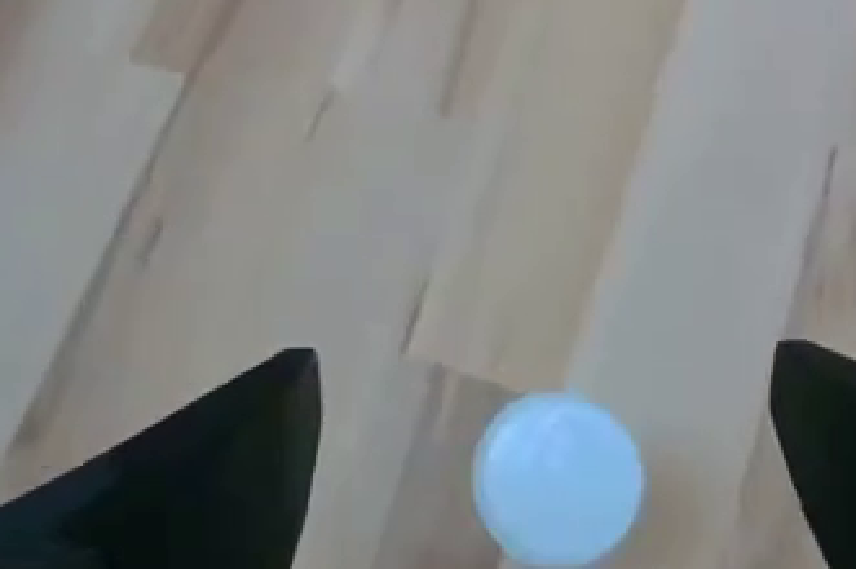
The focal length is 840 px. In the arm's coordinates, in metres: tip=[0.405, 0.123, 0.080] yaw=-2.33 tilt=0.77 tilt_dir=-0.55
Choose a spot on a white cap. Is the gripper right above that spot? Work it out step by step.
White cap: at (554, 464)
Where the gripper would land: (558, 414)
Error right in the image ≈ -0.002 m
Error up in the image ≈ -0.007 m
Image right, in the arm's axes = (cos(yaw), sin(yaw)) = (cos(-2.33), sin(-2.33)) = (-0.688, -0.725)
Image up, in the arm's axes = (-sin(yaw), cos(yaw)) = (0.725, -0.688)
Move = error right × image right + error up × image up = -0.002 × (-0.688, -0.725) + (-0.007) × (0.725, -0.688) = (-0.004, 0.006) m
New position = tip + move = (0.405, 0.123) + (-0.004, 0.006) = (0.401, 0.129) m
Length of the move = √((-0.004)² + 0.006²) = 0.007 m
Lined up (within 0.02 m)? 0.007 < 0.02, so yes
